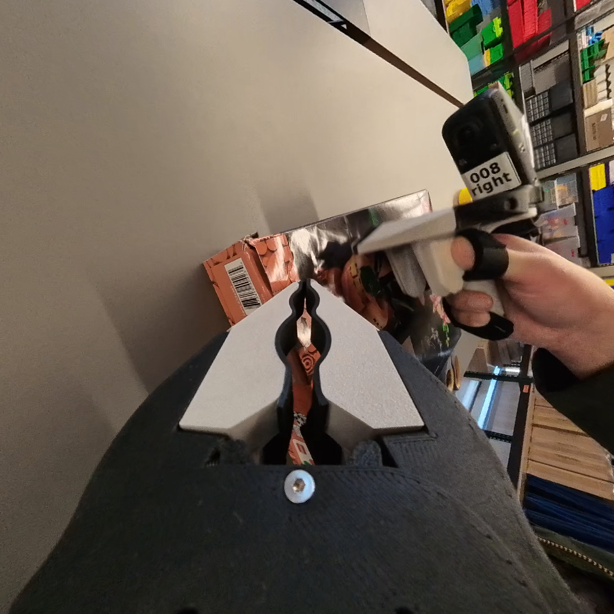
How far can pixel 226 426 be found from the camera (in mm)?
65

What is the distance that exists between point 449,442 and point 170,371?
151 mm

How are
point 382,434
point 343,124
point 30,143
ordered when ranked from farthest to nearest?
point 343,124
point 30,143
point 382,434

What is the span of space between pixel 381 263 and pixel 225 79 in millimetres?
186

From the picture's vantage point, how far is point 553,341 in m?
0.203

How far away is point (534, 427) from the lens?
1.701 metres

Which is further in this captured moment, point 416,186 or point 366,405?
point 416,186

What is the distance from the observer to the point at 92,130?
5.47 inches

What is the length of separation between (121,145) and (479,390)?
11.724 ft

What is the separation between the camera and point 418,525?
0.045 meters

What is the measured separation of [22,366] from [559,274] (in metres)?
0.310

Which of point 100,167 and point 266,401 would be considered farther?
point 100,167

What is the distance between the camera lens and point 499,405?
8.681ft

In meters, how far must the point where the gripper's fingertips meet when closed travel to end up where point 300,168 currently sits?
0.153

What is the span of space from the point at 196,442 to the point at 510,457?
78.21 inches

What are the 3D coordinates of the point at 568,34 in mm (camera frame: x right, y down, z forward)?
(2806, -2923, 2765)

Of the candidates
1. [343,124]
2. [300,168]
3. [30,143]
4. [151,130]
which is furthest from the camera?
[343,124]

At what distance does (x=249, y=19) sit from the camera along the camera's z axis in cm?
21.9

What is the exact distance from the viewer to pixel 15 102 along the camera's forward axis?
0.392 feet

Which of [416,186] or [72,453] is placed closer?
[72,453]

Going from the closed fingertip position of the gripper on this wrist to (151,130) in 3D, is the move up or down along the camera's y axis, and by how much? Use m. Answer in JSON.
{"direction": "up", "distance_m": 0.095}

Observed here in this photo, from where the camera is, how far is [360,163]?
1.063 ft

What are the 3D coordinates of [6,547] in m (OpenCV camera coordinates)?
(-0.126, 0.101, 0.108)

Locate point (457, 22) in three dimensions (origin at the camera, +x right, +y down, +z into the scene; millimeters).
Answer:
(1859, -3521, 3189)

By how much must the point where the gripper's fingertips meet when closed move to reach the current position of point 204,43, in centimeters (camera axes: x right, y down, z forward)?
(-7.4, -17.8, 3.5)

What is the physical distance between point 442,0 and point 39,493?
17.125 feet

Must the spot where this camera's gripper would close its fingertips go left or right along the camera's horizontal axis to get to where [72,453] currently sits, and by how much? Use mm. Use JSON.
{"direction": "left", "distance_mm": 112}
